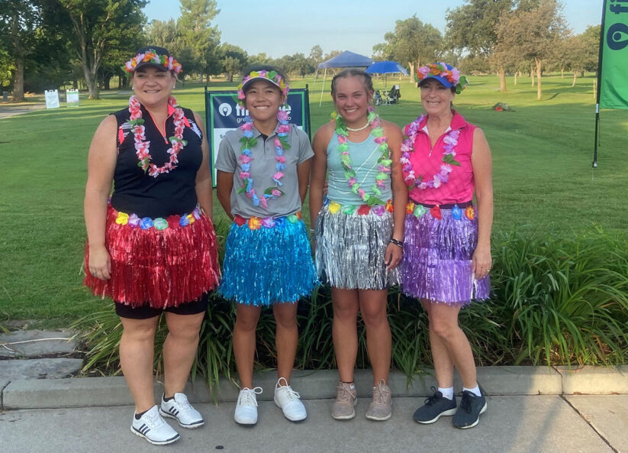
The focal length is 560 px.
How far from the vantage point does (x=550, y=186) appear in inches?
378

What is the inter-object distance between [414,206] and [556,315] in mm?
1241

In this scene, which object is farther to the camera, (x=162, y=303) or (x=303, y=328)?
(x=303, y=328)

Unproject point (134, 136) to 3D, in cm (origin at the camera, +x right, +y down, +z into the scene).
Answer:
(-84, -42, 263)

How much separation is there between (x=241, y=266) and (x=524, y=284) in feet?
6.13

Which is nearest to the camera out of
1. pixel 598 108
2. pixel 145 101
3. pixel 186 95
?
pixel 145 101

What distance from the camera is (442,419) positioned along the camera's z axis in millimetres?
3053

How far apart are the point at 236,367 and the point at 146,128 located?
60.2 inches

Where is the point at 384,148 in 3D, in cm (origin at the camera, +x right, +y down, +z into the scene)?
(37, -40, 292)

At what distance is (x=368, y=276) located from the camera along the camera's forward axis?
2947mm

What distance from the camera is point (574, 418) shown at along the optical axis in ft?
10.0

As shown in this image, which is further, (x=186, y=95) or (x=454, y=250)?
(x=186, y=95)

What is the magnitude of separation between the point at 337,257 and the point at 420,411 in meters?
0.96

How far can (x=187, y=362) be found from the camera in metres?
3.05

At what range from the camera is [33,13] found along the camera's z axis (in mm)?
46438

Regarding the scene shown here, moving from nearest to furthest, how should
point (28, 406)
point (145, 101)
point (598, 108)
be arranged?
1. point (145, 101)
2. point (28, 406)
3. point (598, 108)

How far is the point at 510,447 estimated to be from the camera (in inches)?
110

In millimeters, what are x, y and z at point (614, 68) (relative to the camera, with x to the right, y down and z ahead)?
(3773, -1982, 7055)

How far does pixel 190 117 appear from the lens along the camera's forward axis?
2.88m

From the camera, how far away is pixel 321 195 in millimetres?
3107

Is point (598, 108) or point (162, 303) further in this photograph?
point (598, 108)

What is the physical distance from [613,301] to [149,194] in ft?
9.52

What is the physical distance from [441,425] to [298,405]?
0.78m
